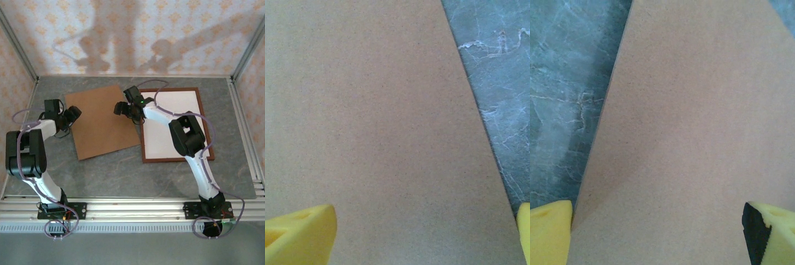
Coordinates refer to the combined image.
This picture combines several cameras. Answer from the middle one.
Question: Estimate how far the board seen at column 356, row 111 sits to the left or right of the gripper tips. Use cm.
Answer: That's 4.4 cm left.

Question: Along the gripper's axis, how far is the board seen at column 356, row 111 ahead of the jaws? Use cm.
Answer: 6.0 cm ahead.

